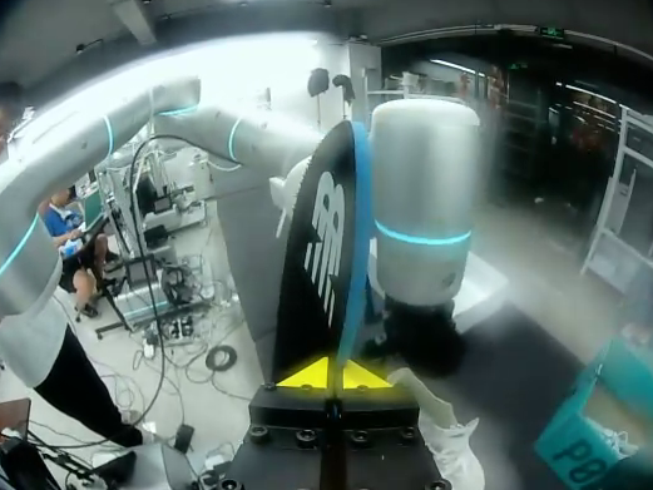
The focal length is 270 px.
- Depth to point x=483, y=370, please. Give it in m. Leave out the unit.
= 0.48
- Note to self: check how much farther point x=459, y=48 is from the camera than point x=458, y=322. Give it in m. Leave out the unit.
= 2.68
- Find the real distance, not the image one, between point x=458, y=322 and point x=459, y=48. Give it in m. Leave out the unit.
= 4.92
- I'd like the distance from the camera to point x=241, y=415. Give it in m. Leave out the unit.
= 1.10
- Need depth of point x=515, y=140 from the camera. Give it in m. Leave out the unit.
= 3.86
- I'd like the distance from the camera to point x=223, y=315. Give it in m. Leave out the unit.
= 1.75
